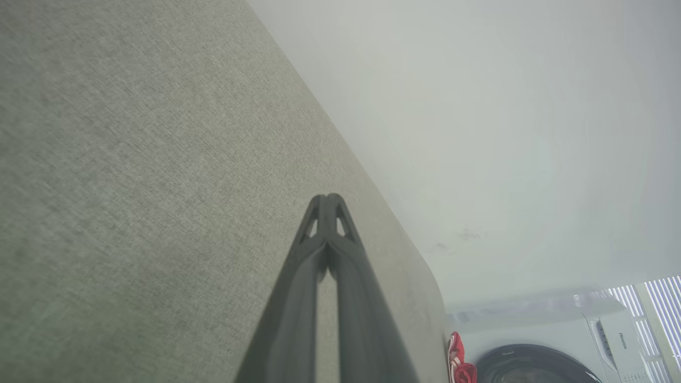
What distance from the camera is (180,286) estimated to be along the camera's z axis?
0.143 m

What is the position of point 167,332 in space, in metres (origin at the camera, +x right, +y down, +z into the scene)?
(-0.091, 0.080, 0.132)

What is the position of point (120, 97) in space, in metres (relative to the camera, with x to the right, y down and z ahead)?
(-0.129, -0.050, 0.147)

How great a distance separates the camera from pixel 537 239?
0.825m

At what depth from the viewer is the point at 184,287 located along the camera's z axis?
145mm

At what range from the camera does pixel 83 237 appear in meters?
0.115

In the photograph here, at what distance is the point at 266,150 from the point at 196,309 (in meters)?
0.139

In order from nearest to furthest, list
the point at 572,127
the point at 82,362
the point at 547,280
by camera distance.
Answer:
the point at 82,362, the point at 572,127, the point at 547,280

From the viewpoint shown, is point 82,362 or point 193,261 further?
point 193,261

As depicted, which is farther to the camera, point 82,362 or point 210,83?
point 210,83

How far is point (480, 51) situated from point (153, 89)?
22.47 inches

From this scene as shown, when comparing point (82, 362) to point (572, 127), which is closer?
point (82, 362)

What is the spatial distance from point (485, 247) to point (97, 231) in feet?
3.282

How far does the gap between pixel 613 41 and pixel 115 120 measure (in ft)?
2.510

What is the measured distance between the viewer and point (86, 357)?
104 millimetres

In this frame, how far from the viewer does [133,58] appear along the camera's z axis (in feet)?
0.531

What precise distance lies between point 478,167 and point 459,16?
14.58 inches

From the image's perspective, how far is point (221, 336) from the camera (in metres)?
0.154

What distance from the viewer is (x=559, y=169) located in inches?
25.71

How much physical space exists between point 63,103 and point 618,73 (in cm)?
82.3

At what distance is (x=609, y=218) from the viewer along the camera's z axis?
2.395ft

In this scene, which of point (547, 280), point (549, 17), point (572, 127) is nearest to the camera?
point (549, 17)

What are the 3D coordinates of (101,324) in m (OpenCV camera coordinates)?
(-0.109, 0.066, 0.112)
